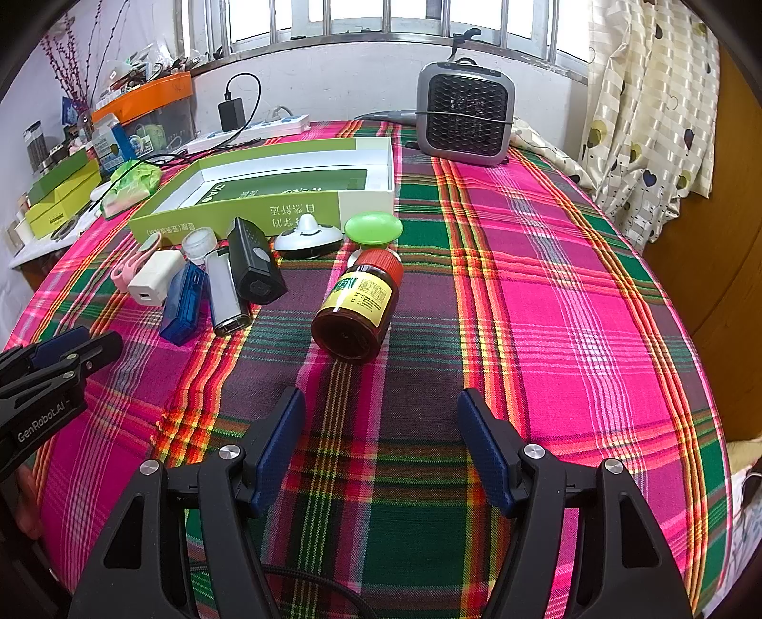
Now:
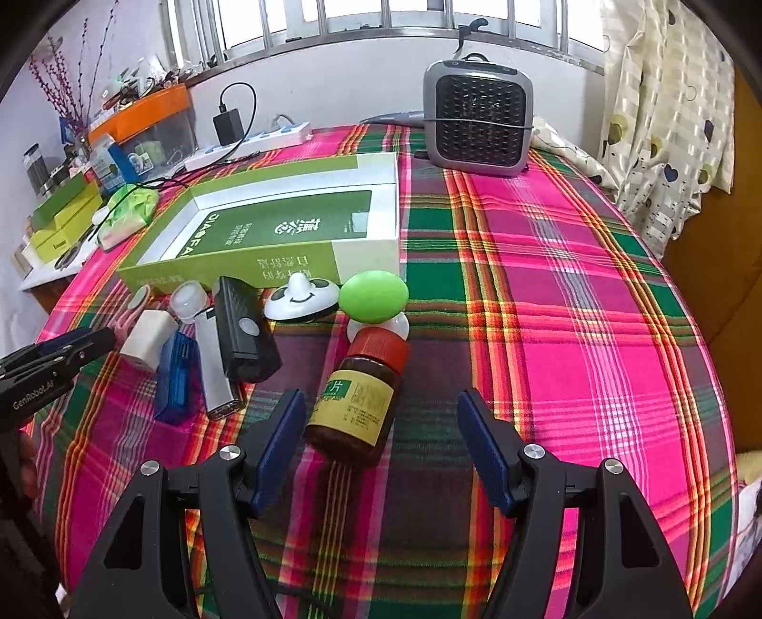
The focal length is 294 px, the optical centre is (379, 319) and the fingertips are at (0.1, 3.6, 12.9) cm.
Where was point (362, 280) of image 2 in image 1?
[364, 216]
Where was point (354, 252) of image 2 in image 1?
[356, 203]
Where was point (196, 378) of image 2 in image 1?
[204, 305]
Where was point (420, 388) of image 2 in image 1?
[411, 307]
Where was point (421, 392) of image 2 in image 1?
[412, 309]
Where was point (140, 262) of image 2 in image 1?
[155, 212]
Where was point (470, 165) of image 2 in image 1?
[455, 154]
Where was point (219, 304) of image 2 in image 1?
[233, 239]
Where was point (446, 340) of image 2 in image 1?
[433, 274]
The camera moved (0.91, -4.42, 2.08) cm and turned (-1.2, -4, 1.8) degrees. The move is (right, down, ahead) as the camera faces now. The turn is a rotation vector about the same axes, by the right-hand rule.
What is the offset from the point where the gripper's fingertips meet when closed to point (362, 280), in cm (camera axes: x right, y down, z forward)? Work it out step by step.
In image 1: (364, 216)
Lens distortion: small
With the camera's turn undone = (364, 216) rotated by (1.2, 4, -1.8) degrees = (381, 209)
Parallax in y = 209 − 280 = -71 px
Pixels from centre = 209 − 319 = -110 px
Depth = (focal length × move down − pixels from centre × move ahead) ÷ parallax = (294 × (-4.42) − (-110) × 2.08) ÷ (-71) = (-1299.48 − (-228.8)) ÷ (-71) = -1070.68 ÷ (-71) = 15.1 cm
Right of the camera = (x − centre x) × depth ÷ focal length = (362 − 379) × 15.1 ÷ 294 = -0.9 cm
Down from the camera = (y − centre y) × depth ÷ focal length = (280 − 319) × 15.1 ÷ 294 = -2.0 cm
From the fingertips = (right, down, depth) − fingertips = (-0.9, -2.0, 15.1) − (0.1, 3.6, 12.9) = (-1.0, -5.6, 2.2) cm
Between the fingers? no
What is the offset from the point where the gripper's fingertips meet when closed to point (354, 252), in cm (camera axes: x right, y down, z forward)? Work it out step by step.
In image 1: (356, 203)
Lens distortion: too large to triangulate
Depth by eye ≈ 16.4 cm
Right of the camera ≈ -1.4 cm
Down from the camera ≈ -3.9 cm
From the fingertips = (right, down, depth) − fingertips = (-1.4, -3.9, 16.4) − (0.1, 3.6, 12.9) = (-1.5, -7.5, 3.5) cm
Between the fingers? no
